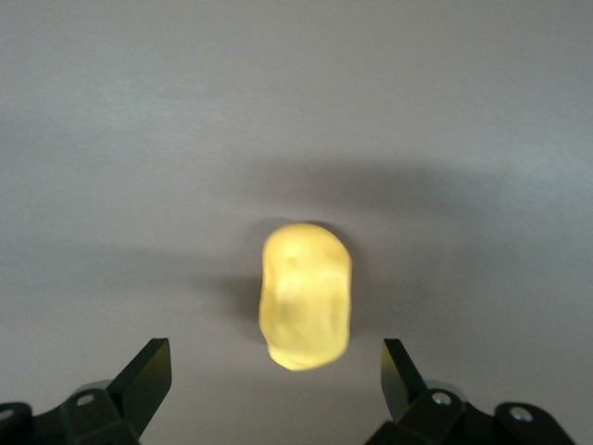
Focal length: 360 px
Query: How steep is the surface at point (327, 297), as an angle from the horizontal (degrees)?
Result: 12°
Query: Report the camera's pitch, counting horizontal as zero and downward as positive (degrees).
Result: 81°
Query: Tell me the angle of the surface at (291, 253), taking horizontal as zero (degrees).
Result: 16°
